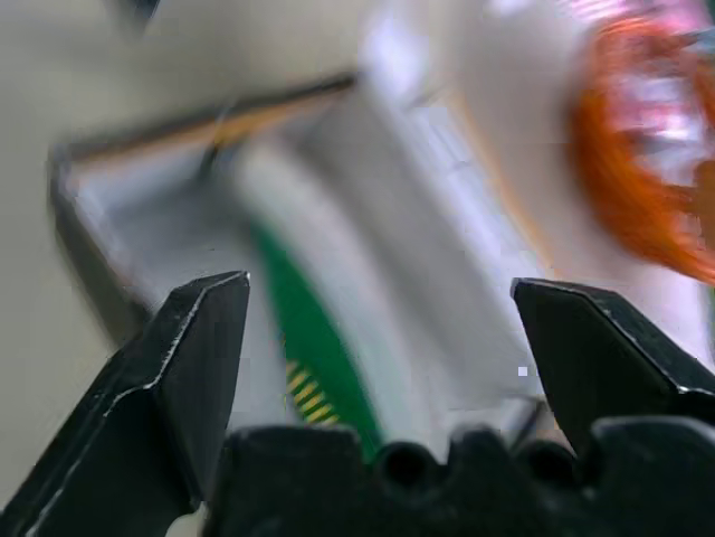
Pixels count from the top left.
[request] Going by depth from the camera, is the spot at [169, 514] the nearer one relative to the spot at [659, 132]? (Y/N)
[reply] Y
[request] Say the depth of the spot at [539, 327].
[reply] 9.1 cm
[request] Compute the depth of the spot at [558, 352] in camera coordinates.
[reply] 8.4 cm
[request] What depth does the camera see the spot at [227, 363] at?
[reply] 8.6 cm
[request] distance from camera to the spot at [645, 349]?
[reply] 6.3 cm
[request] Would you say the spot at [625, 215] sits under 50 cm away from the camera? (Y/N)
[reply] Y
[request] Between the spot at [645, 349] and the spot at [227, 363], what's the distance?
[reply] 7.1 cm
